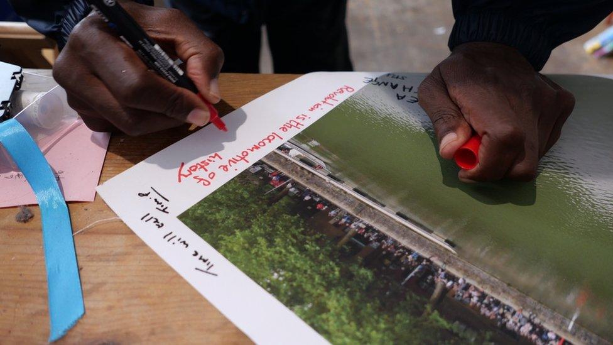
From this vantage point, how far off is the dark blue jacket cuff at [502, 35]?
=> 40.2cm
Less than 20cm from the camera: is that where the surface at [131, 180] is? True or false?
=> false
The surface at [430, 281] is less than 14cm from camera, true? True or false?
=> false
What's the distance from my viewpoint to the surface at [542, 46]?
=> 40.6cm
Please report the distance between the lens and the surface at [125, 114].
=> 34.3cm
